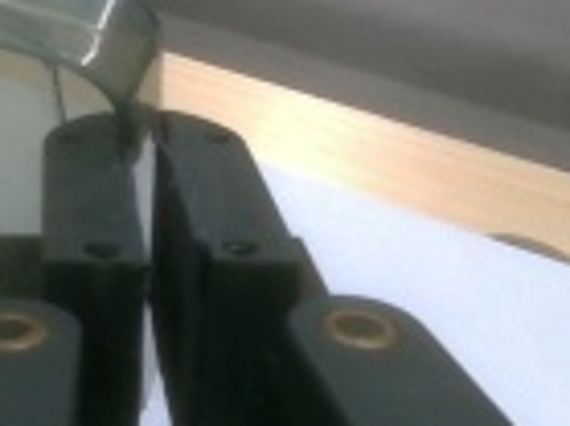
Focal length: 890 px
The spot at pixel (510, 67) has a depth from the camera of 206.6 centimetres.
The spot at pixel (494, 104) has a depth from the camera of 191.6 centimetres.
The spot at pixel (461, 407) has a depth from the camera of 6.7 centimetres.
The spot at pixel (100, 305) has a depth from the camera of 7.8 centimetres.
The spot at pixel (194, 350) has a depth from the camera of 8.1 centimetres.
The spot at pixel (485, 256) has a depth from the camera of 34.5 centimetres.
